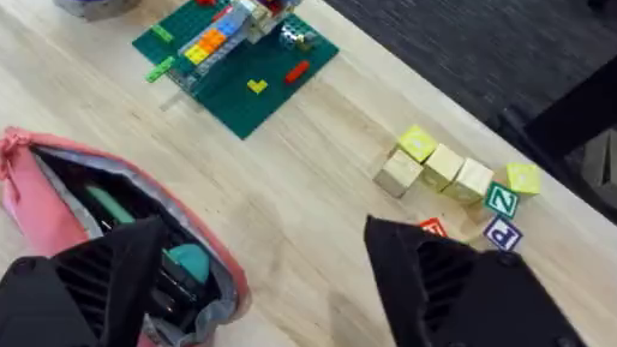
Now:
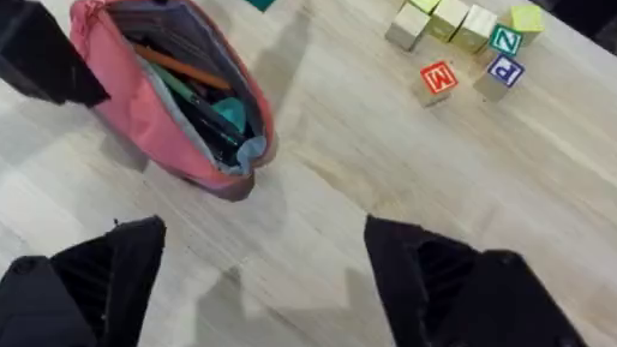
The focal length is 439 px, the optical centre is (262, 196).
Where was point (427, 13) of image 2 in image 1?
[420, 163]
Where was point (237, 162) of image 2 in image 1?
[193, 328]
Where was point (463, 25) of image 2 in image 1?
[457, 179]
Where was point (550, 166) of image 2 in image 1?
hidden
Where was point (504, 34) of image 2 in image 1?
[500, 193]
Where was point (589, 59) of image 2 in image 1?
[587, 224]
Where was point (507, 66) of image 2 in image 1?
[504, 230]
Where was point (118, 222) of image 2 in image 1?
out of view
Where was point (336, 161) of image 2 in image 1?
[311, 322]
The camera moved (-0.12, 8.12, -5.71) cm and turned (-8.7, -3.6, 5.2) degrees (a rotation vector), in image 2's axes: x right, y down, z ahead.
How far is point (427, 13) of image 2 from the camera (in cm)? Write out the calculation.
In image 1: (420, 163)
Lens distortion: small
Without the rotation = (420, 163) rotated by (8.7, 3.6, -5.2) degrees = (450, 77)
Shift in y = 77 - 13 = 64 px
Pixels from centre = 77 - 196 = -119 px
Depth = (focal length * move down - pixels from centre * move ahead) / shift = (439 * 8.12 - (-119) * (-5.71)) / 64 = (3564.68 - 679.49) / 64 = 2885.19 / 64 = 45.1 cm
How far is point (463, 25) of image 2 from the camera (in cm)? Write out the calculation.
In image 1: (457, 179)
Lens distortion: small
Without the rotation = (457, 179) rotated by (8.7, 3.6, -5.2) degrees = (490, 90)
Shift in y = 90 - 25 = 65 px
Pixels from centre = 90 - 196 = -106 px
Depth = (focal length * move down - pixels from centre * move ahead) / shift = (439 * 8.12 - (-106) * (-5.71)) / 65 = (3564.68 - 605.26) / 65 = 2959.42 / 65 = 45.5 cm
